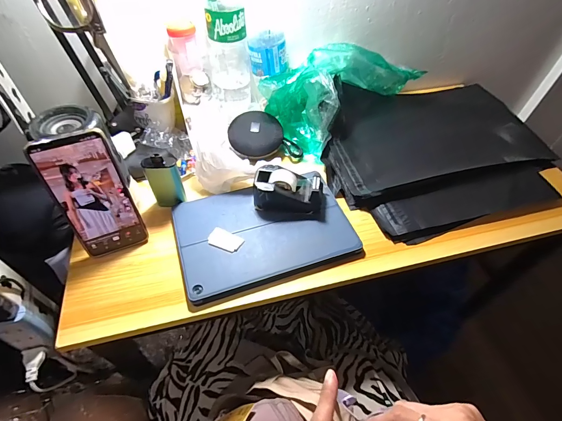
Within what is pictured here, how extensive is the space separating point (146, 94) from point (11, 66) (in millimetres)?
192

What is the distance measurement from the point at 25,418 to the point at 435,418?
1.741ft

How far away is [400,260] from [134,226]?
1.216 ft

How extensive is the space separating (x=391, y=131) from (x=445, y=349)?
22.75 inches

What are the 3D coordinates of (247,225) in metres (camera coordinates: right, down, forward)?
(-0.048, 0.021, 0.453)

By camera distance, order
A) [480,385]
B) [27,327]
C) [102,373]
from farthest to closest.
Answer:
[480,385] > [102,373] > [27,327]

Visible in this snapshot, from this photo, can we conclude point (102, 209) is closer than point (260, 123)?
Yes

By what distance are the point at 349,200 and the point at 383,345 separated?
11.32 inches

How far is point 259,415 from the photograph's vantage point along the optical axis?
35.2 centimetres

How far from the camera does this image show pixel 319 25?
54.0 cm

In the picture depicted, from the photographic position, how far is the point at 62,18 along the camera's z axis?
364 mm

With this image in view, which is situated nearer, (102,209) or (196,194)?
(102,209)

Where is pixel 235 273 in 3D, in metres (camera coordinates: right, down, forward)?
(-0.059, 0.081, 0.410)

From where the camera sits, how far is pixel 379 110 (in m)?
0.608

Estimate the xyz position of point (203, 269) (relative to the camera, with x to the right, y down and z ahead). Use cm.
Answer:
(-9.9, 7.5, 40.8)

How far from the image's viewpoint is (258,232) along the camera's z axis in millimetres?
446

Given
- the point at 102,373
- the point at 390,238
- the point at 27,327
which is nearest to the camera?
the point at 27,327

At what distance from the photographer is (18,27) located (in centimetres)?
44.6

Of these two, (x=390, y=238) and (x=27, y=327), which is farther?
(x=390, y=238)

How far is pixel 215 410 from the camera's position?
43.0cm

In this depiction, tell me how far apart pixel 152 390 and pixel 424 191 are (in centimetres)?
52.4

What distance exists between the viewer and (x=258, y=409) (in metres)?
0.358

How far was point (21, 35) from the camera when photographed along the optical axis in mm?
452
